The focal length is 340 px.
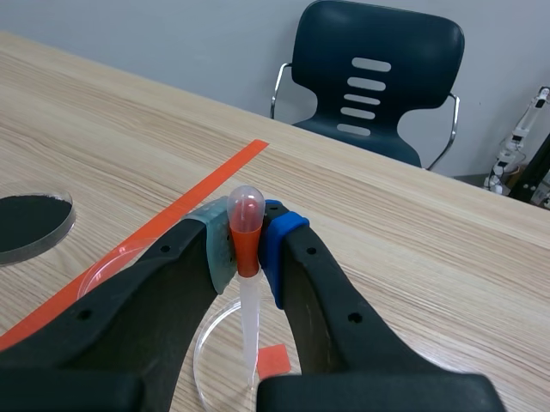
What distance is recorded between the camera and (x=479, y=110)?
4.323ft

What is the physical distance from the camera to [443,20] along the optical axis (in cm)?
85.6

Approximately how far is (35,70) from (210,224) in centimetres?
59.0

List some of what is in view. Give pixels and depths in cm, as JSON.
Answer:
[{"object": "pipette", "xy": [247, 296], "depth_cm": 12.6}]

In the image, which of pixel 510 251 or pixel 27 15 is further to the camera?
pixel 27 15

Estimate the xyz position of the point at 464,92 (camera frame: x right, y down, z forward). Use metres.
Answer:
(0.685, -0.417, 1.237)

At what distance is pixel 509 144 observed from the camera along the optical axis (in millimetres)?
1408

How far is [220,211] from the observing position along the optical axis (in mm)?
98

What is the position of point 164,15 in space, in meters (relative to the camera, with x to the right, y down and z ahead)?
(-0.322, -0.527, 0.924)

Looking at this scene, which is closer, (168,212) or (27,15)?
(168,212)

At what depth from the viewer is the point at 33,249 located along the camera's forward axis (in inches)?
9.75

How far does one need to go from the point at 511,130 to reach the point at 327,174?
141.7 centimetres

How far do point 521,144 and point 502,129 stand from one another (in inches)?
3.91

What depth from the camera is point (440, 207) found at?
0.355 m

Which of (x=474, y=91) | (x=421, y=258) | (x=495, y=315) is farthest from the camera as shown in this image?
(x=474, y=91)

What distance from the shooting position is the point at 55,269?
0.244m

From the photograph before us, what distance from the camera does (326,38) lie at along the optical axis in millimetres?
907

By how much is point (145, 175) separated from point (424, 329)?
28.8 cm
